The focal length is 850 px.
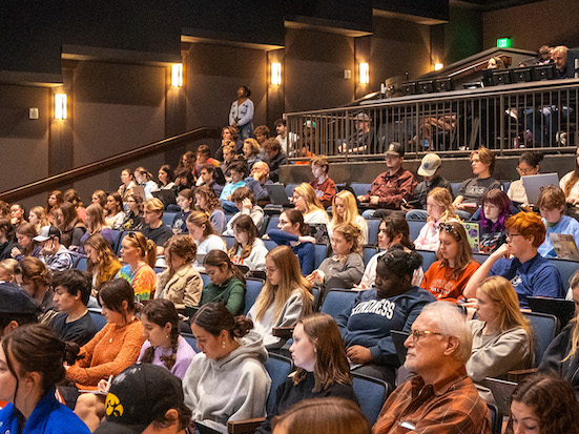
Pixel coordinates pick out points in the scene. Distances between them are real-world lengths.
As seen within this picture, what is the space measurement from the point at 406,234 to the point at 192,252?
132cm

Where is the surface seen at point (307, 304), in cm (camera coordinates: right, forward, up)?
(9, 441, -45)

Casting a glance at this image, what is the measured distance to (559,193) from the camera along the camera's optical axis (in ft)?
17.3

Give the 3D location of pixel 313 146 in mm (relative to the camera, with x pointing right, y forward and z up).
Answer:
(344, 12137, 1015)

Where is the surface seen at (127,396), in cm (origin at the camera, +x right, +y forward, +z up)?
(-39, 206, -43)

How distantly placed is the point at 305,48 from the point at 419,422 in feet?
42.4

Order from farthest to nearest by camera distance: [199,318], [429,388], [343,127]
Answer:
[343,127] > [199,318] > [429,388]

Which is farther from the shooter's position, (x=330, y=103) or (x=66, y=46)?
(x=330, y=103)

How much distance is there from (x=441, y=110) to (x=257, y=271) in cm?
459

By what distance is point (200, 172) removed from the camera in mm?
11340

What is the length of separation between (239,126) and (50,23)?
3114 mm

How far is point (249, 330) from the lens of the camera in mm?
3687

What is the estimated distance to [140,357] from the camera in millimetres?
4118

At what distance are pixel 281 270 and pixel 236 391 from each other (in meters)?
1.18

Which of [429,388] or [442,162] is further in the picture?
[442,162]

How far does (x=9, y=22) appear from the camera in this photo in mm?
11743

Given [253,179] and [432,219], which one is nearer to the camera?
[432,219]

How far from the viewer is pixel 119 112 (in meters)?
13.5

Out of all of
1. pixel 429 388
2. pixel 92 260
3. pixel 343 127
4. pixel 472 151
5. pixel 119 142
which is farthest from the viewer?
pixel 119 142

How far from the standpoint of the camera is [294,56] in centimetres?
1492

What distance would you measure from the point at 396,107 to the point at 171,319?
24.3 ft

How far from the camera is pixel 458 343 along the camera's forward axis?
104 inches

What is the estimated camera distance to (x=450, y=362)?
2647 mm
